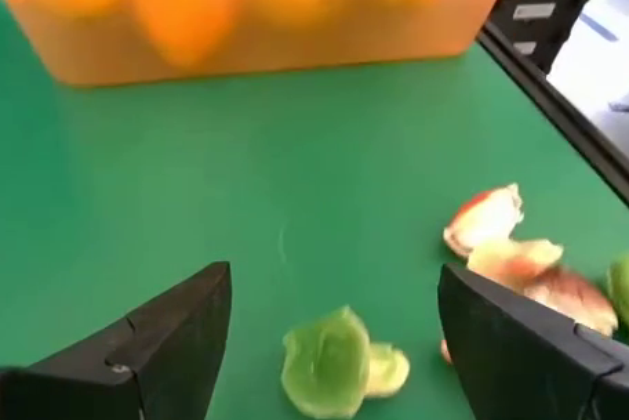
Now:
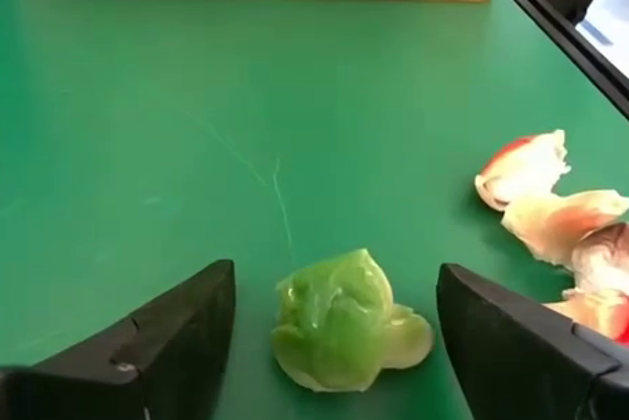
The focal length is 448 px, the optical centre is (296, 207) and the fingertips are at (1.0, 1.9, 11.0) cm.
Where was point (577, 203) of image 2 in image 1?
[521, 252]
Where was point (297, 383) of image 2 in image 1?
[302, 413]
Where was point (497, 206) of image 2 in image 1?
[463, 252]
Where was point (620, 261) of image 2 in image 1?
[555, 299]
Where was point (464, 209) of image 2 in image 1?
[436, 256]
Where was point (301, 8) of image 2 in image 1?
[299, 79]
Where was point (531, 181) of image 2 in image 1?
[491, 231]
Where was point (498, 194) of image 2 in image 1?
[464, 242]
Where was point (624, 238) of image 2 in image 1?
[558, 279]
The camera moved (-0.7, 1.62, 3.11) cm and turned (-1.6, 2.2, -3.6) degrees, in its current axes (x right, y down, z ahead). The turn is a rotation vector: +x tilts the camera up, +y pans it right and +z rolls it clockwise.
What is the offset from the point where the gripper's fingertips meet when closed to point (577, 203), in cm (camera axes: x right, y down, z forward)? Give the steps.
Match in image 1: (521, 252)
Lens distortion: small
Corrected for the turn = (521, 252) rotated by (1.6, -2.2, 3.6) degrees = (496, 252)
Disparity in x = 496 - 577 = -81 px
Pixels from centre = 496 - 296 = 200 px
Depth = (focal length · move right - pixels from centre · move ahead) / disparity = (448 · (-0.7) - 200 · 3.11) / (-81) = (-313.6 - 622) / (-81) = -935.6 / (-81) = 11.6 cm
Right of the camera = (x - centre x) · depth / focal length = (577 - 296) · 11.6 / 448 = 7.3 cm
Down from the camera = (y - centre y) · depth / focal length = (203 - 207) · 11.6 / 448 = -0.1 cm
From the fingertips = (right, down, depth) - fingertips = (7.3, -0.1, 11.6) - (1.0, 1.9, 11.0) = (6.3, -2.0, 0.6) cm
Between the fingers? no
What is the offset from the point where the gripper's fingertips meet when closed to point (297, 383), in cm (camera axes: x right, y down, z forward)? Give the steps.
Match in image 1: (302, 413)
Lens distortion: small
Corrected for the turn = (302, 413) rotated by (1.6, -2.2, 3.6) degrees = (272, 398)
Disparity in x = 272 - 297 = -25 px
Pixels from centre = 272 - 296 = -24 px
Depth = (focal length · move right - pixels from centre · move ahead) / disparity = (448 · (-0.7) - (-24) · 3.11) / (-25) = (-313.6 - (-74.64)) / (-25) = -238.96 / (-25) = 9.6 cm
Right of the camera = (x - centre x) · depth / focal length = (297 - 296) · 9.6 / 448 = 0.0 cm
Down from the camera = (y - centre y) · depth / focal length = (383 - 207) · 9.6 / 448 = 3.8 cm
From the fingertips = (right, down, depth) - fingertips = (0.0, 3.8, 9.6) - (1.0, 1.9, 11.0) = (-1.0, 1.9, -1.4) cm
Between the fingers? maybe
